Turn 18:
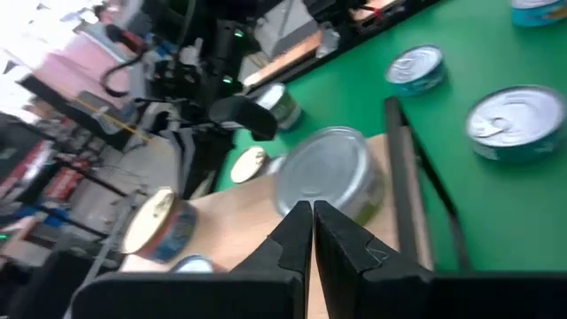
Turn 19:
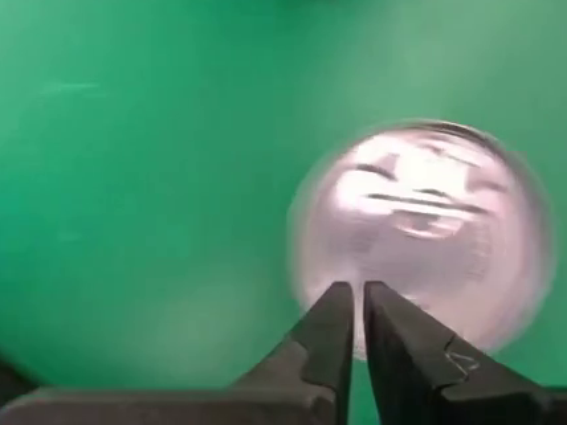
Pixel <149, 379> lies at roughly 0.2 metres from the camera.
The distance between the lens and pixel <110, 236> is 0.2 metres.
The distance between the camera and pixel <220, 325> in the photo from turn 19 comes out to 0.2 metres.
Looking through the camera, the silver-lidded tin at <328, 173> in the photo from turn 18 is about 0.2 metres away.
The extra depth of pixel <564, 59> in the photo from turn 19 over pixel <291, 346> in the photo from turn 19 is 0.1 metres.
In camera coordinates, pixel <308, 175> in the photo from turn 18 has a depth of 0.2 metres.
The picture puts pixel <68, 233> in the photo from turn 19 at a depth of 0.2 metres.
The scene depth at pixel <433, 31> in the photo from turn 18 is 0.5 metres.
